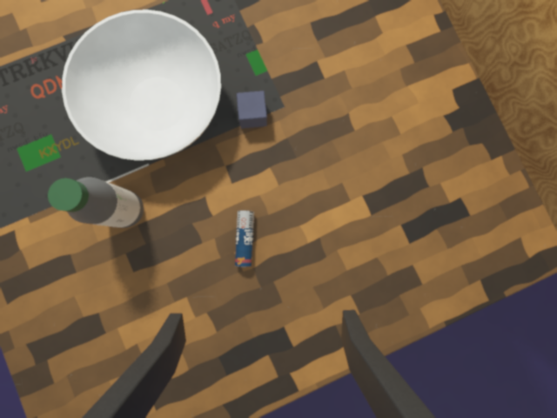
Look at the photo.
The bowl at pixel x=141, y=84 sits 19 inches from the camera.
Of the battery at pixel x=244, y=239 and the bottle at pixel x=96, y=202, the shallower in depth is the bottle.
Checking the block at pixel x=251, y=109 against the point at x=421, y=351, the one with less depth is the block at pixel x=251, y=109.
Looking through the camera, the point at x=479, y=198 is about 19 inches away.
